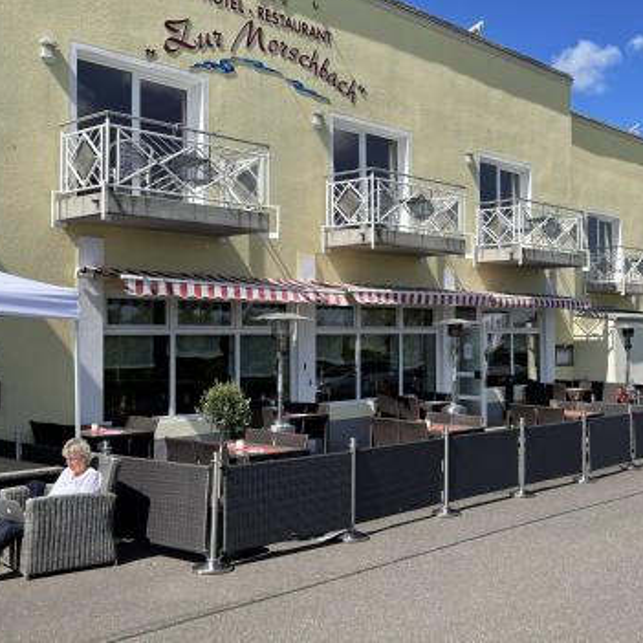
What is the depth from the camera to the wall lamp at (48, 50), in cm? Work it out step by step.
Edge pixels: (48, 36), (48, 64)
Real size parallel to the image plane ~ 34.0 cm
Apparent size = 64 - 36 = 28 px
Focal length ~ 910 px
Distance from the camera = focal length * real size / apparent size = 910 * 34.0 / 28 = 1105.0 cm
